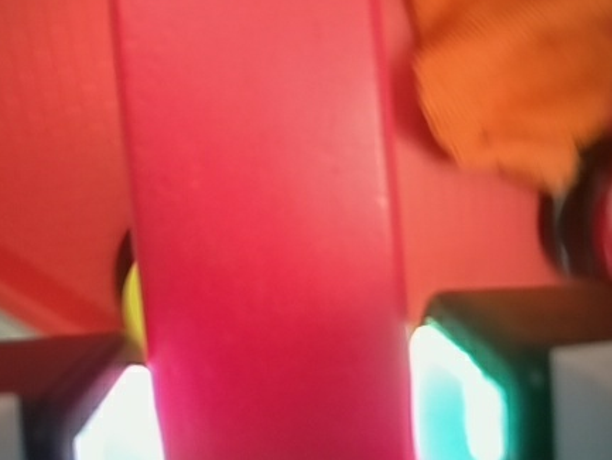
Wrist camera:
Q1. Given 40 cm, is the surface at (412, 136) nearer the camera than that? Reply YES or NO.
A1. YES

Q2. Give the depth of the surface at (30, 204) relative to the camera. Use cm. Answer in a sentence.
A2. The estimated depth of the surface at (30, 204) from the camera is 18.4 cm.

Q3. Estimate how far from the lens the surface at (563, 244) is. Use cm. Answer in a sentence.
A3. The surface at (563, 244) is at a depth of 22.4 cm.

